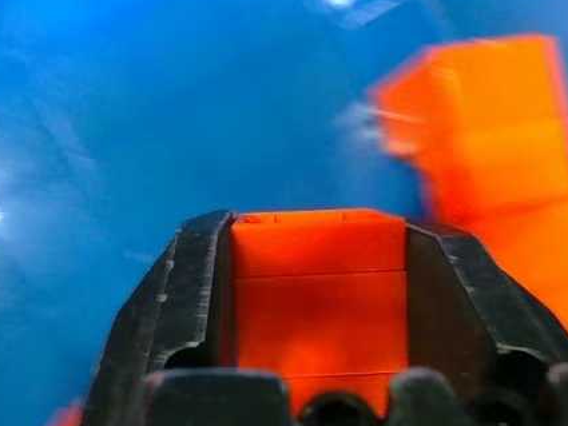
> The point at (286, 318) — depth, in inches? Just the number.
4.1
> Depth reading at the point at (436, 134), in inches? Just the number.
4.8
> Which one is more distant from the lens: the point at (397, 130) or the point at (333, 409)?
point at (397, 130)
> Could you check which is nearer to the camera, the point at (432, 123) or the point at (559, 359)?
point at (559, 359)
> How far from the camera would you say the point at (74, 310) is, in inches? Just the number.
5.1
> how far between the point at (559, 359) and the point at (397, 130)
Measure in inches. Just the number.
3.4
